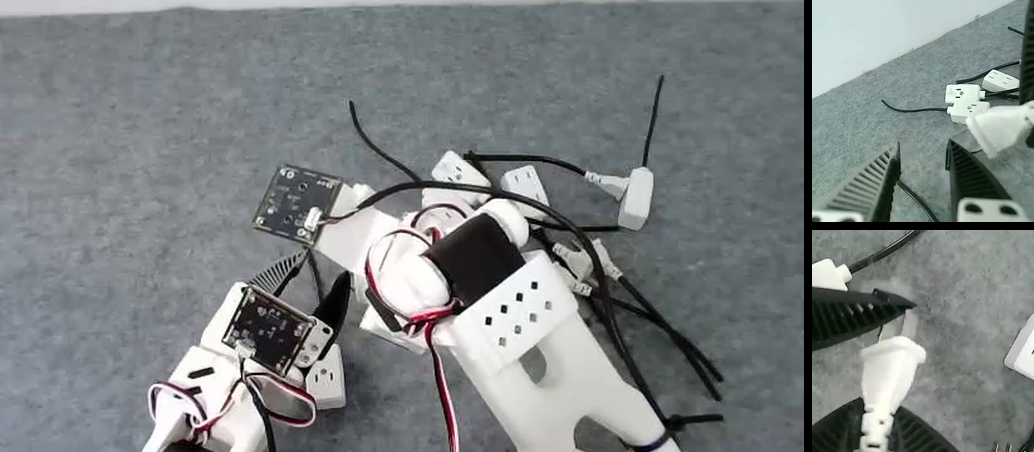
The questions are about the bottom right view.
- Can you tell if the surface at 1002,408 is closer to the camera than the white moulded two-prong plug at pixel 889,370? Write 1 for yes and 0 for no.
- 0
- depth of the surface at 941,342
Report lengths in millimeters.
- I'd estimate 256 mm.
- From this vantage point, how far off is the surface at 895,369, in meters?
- About 0.108 m.
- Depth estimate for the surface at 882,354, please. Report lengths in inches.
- 4.3 in.
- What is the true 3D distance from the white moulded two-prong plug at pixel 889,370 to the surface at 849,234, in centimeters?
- The distance is about 15.3 cm.
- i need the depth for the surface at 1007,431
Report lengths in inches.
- That's 11.1 in.
